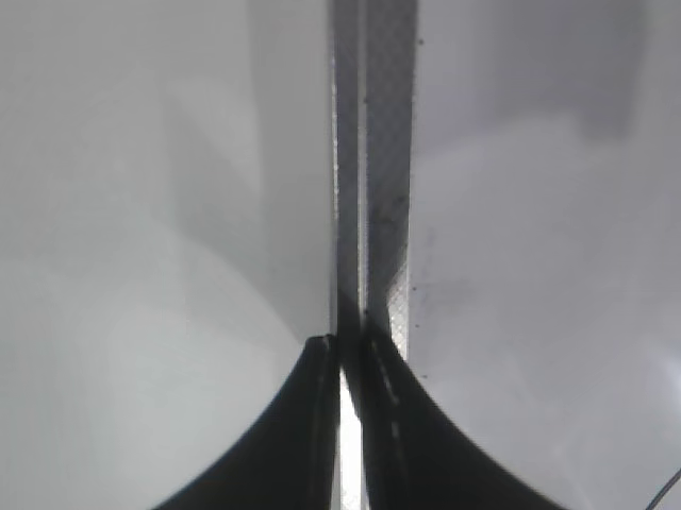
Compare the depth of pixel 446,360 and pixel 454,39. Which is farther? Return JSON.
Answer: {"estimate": "pixel 446,360"}
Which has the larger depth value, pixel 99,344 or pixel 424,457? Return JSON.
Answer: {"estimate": "pixel 99,344"}
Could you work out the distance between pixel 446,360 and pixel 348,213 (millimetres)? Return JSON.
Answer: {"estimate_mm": 43}
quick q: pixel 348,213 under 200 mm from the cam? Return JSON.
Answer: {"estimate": true}
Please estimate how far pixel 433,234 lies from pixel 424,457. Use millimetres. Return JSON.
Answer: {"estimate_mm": 51}
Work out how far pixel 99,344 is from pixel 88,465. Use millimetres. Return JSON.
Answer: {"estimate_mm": 35}
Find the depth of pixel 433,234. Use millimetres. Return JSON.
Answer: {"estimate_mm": 112}
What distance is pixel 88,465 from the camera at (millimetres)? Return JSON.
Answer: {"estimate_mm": 131}
